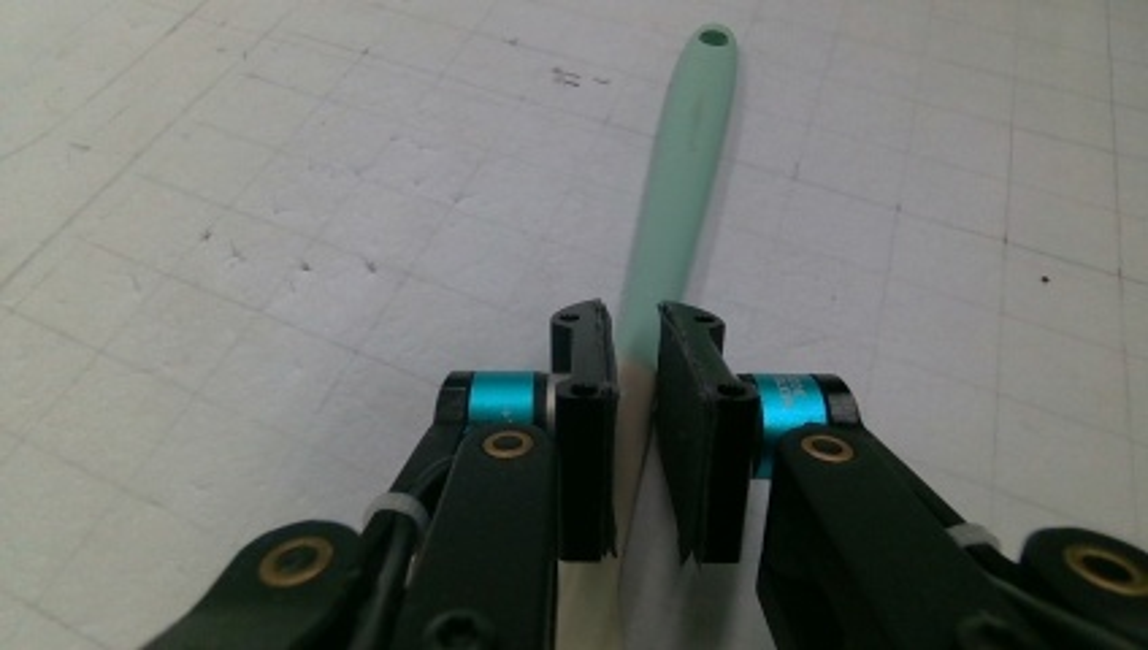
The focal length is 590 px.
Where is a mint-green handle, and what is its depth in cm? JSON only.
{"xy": [699, 96], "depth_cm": 15.1}
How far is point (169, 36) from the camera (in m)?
0.165
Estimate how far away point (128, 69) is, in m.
0.158
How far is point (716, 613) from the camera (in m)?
0.096
